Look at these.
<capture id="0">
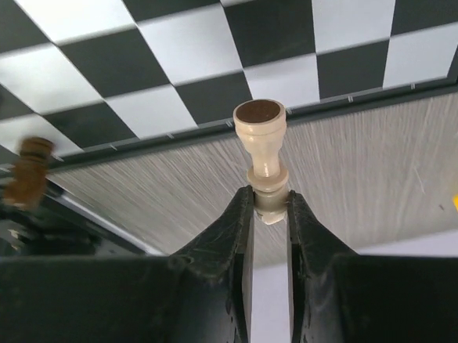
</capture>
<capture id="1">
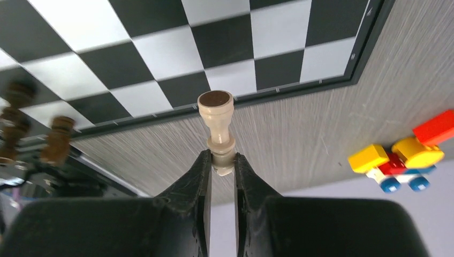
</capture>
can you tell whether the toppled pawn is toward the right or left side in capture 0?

Left.

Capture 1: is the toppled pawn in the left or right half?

Left.

